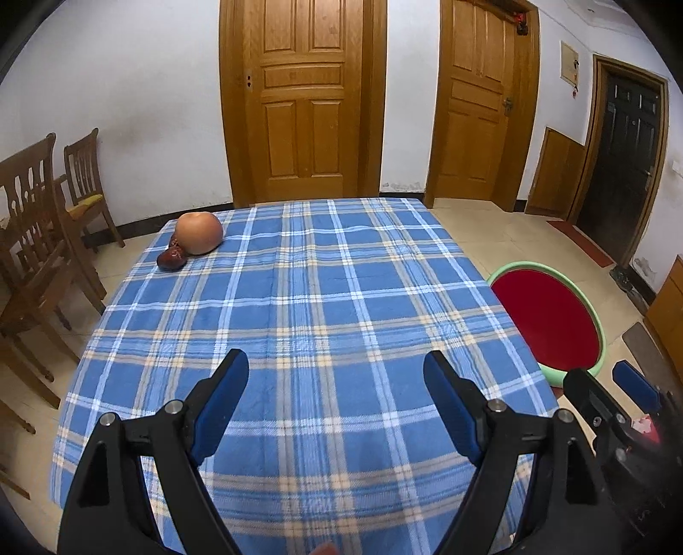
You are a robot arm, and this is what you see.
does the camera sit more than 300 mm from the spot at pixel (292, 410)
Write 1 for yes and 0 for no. 0
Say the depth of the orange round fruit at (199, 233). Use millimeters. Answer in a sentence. The estimated depth of the orange round fruit at (199, 233) from the camera is 337 mm.
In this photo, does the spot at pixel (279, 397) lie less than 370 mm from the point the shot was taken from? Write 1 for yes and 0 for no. 1
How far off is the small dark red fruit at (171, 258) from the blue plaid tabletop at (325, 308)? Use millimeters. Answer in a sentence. The small dark red fruit at (171, 258) lies at a distance from the blue plaid tabletop at (325, 308) of about 239 mm.
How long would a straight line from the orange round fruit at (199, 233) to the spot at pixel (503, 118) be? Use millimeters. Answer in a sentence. distance from the orange round fruit at (199, 233) to the spot at pixel (503, 118) is roughly 2384 mm
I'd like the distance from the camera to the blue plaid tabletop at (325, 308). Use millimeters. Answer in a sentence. The blue plaid tabletop at (325, 308) sits 285 mm from the camera.
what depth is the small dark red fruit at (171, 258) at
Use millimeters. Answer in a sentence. The distance from the camera to the small dark red fruit at (171, 258) is 324 mm.
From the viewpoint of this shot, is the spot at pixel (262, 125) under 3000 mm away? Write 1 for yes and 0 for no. 1
